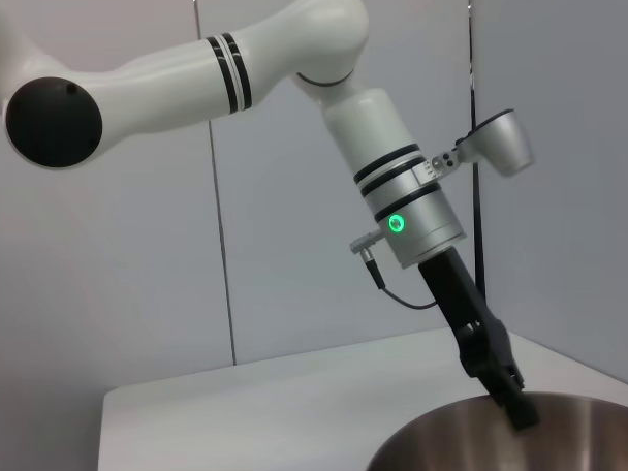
The distance between the camera and point <426, 389> comes out to 77 centimetres.
The depth of point <565, 262> is 81 centimetres.
The actual distance between point <426, 389> and point <180, 22> is close to 56 centimetres.
Relative to the camera, point <493, 80> sits at a depth of 91 centimetres.
Out of point <180, 22> and point <410, 226>, the one further from the camera is point <180, 22>.
